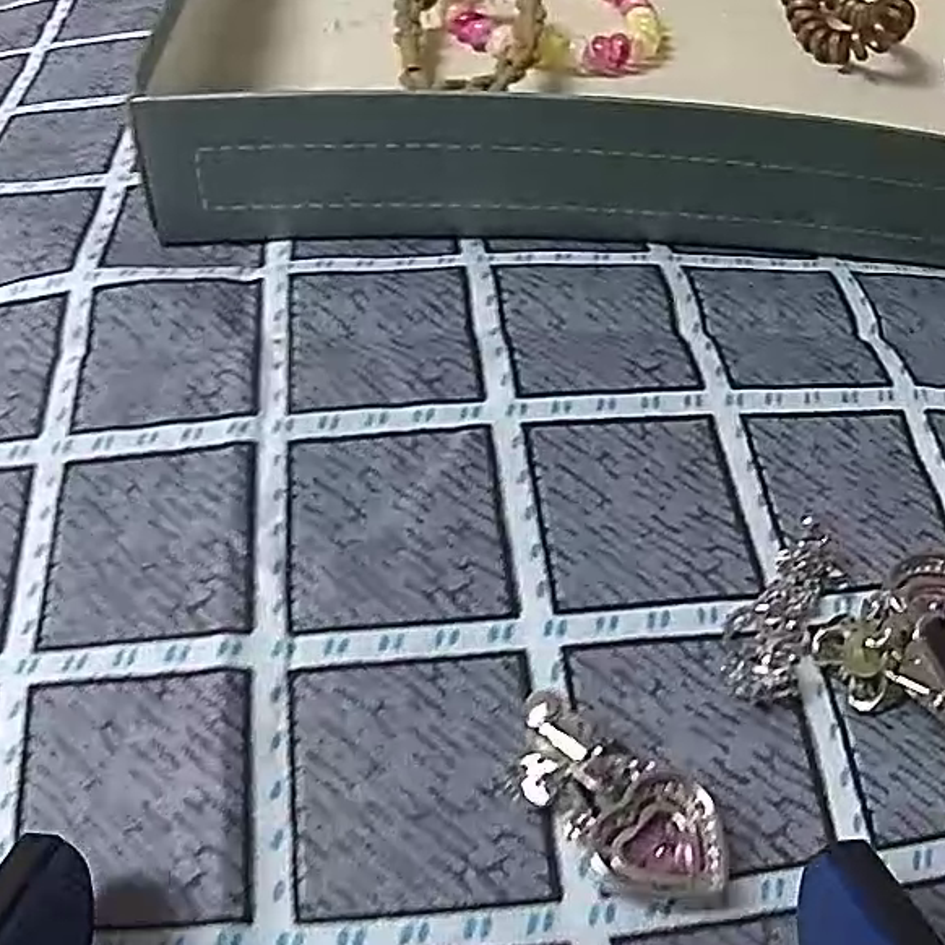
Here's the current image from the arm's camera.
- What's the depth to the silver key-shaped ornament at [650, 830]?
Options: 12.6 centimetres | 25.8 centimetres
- 12.6 centimetres
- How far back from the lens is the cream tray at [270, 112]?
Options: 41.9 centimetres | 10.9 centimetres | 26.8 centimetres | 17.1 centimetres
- 17.1 centimetres
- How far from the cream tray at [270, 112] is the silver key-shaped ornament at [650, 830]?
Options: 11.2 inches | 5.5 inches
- 5.5 inches
